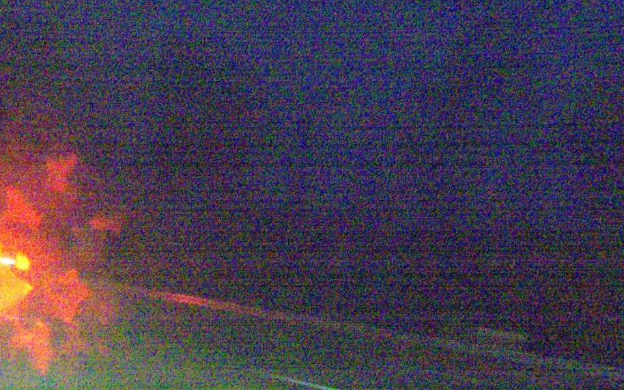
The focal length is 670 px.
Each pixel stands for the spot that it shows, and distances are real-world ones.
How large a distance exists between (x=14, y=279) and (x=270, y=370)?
56.4ft

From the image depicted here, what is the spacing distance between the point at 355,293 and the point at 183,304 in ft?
99.2

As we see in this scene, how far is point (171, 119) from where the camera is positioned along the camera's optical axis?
5295 centimetres

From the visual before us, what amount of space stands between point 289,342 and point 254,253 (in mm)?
16934

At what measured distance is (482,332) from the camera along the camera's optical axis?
28541 mm

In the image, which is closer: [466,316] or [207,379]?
[207,379]

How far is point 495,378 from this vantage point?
2005 centimetres

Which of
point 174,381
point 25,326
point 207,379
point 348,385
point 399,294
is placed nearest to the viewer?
point 174,381

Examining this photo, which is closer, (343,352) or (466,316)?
(343,352)

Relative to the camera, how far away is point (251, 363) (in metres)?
10.6

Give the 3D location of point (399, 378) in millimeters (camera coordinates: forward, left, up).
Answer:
(12935, -1712, -3460)

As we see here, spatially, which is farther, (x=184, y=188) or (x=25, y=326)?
(x=184, y=188)

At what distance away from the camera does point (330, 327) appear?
928 inches

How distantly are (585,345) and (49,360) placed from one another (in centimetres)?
2286

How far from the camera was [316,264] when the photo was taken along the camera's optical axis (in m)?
37.7

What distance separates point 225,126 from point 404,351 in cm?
3441

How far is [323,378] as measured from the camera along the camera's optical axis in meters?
9.95

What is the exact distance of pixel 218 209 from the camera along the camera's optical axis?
36.1 metres

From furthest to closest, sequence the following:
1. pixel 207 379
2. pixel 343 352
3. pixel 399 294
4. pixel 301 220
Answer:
pixel 301 220, pixel 399 294, pixel 343 352, pixel 207 379

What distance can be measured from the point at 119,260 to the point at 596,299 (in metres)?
27.9

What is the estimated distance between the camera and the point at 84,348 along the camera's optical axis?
33.3 ft

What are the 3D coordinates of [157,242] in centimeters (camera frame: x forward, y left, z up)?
(4192, 974, -292)

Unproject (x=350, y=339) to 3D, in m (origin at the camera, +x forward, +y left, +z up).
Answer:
(23.08, -1.34, -4.81)
